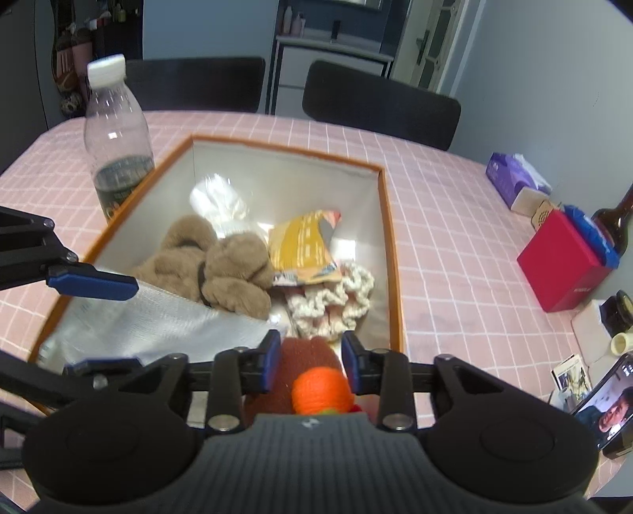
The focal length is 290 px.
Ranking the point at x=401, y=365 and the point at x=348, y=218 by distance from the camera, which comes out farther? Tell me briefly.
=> The point at x=348, y=218 is more distant.
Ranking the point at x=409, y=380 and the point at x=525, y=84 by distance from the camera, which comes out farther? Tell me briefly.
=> The point at x=525, y=84 is more distant.
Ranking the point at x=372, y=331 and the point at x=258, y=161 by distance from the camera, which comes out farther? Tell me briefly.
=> The point at x=258, y=161 is more distant.
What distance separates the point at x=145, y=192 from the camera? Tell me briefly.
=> Depth: 22.3 centimetres.
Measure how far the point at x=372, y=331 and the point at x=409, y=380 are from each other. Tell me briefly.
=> I get 14.3 centimetres.
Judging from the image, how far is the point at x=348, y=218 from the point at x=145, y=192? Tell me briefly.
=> About 22.6 centimetres apart.
